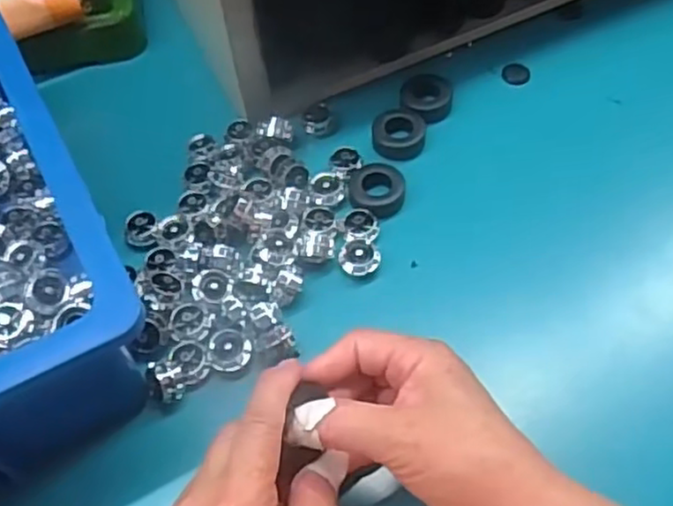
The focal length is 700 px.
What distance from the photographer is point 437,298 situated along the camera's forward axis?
64.8 centimetres

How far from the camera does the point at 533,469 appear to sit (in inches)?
11.97

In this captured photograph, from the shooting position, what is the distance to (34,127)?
385 millimetres

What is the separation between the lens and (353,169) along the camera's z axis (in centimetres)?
49.2

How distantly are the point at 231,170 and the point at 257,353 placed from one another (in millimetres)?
141

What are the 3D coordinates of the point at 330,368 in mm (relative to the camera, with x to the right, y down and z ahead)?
(-3, 57, 349)

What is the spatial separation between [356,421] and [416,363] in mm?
42

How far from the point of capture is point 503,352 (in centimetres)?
64.5

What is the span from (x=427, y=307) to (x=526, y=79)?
219 mm

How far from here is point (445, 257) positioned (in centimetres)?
64.1

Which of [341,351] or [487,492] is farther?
[341,351]

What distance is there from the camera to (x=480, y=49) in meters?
0.58

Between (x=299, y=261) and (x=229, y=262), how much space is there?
0.04 meters

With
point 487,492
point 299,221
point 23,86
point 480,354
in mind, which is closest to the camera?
point 487,492

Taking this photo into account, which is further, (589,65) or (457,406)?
(589,65)

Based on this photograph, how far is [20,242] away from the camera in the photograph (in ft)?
1.46

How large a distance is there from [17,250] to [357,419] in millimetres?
256

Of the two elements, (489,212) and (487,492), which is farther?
(489,212)

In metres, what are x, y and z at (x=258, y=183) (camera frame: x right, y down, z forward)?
(-0.054, -0.048, 0.488)

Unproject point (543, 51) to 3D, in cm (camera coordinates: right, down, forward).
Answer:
(17.0, -16.5, 57.9)

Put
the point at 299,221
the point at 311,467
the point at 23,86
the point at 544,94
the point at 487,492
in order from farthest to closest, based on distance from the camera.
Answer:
the point at 544,94, the point at 299,221, the point at 23,86, the point at 311,467, the point at 487,492

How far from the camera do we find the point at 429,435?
306mm

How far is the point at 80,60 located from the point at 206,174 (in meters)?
0.17
